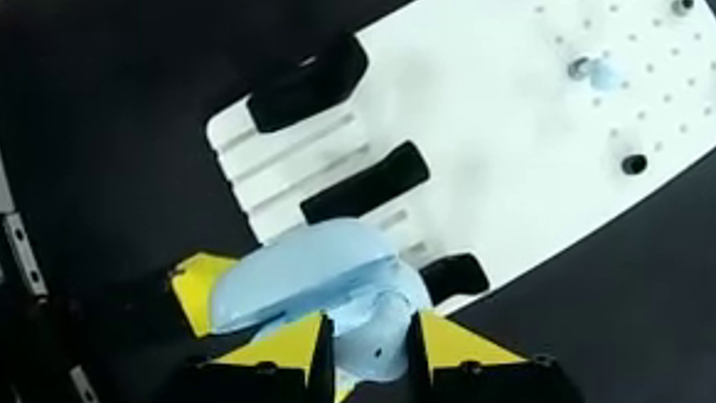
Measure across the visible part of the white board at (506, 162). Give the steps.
Physical size ≈ 15.7 cm
Edges: (415, 3), (558, 252)
Size in the image = sqrt((558 - 415)^2 + (252 - 3)^2) = 287 px
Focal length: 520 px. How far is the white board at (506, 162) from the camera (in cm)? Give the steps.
Depth = focal length * physical size / size in the image = 520 * 15.7 / 287 = 28.4 cm
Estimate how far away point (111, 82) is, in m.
0.31
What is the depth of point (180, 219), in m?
0.29
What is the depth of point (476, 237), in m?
0.27
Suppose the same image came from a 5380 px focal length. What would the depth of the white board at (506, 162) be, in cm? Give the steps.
Depth = focal length * physical size / size in the image = 5380 * 15.7 / 287 = 294.3 cm
